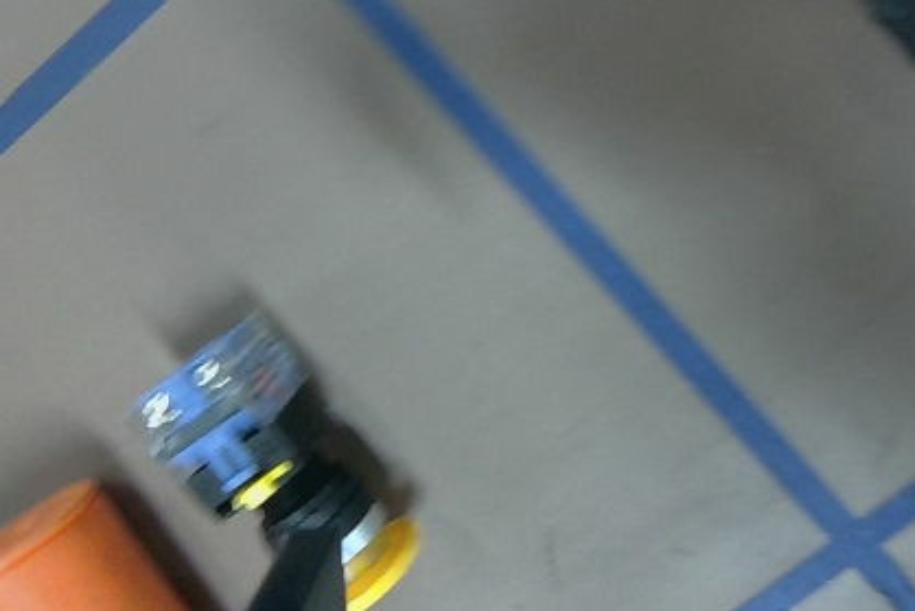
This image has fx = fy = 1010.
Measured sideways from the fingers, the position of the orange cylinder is 14.0cm to the left.
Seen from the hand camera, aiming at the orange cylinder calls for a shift down.
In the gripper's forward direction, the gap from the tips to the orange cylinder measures 8.7cm.
